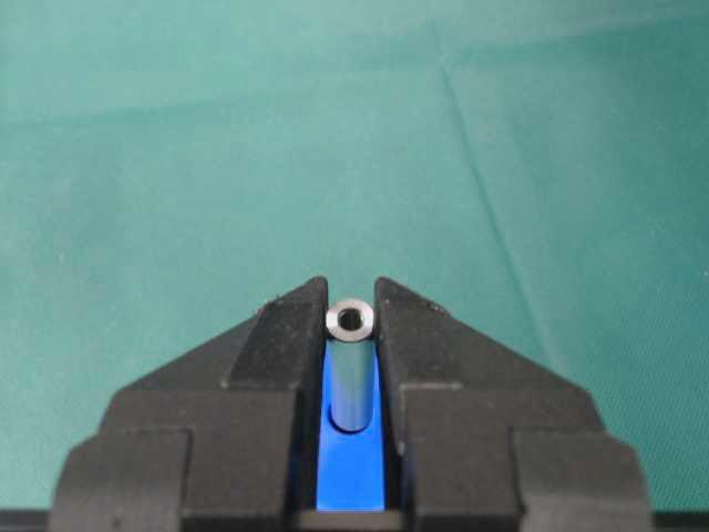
What's the range from the camera to the spot at pixel (113, 464)?
A: 8 centimetres B: 16 centimetres
A: 8 centimetres
Need depth of the spot at pixel (474, 428) from the camera.
A: 9 centimetres B: 5 centimetres
A: 9 centimetres
which one closer to camera, the spot at pixel (685, 443) or the spot at pixel (163, 30)?
A: the spot at pixel (163, 30) B: the spot at pixel (685, 443)
B: the spot at pixel (685, 443)
Q: distance between the spot at pixel (163, 30) and the spot at pixel (113, 464)?
A: 33 centimetres B: 68 centimetres
A: 33 centimetres
Looking at this photo, what's the depth of the spot at pixel (291, 114)?
A: 62 centimetres B: 34 centimetres
B: 34 centimetres
Roughly how far is the spot at pixel (685, 443) from the spot at pixel (474, 428) in the actual scene?
A: 20 centimetres B: 38 centimetres
A: 20 centimetres
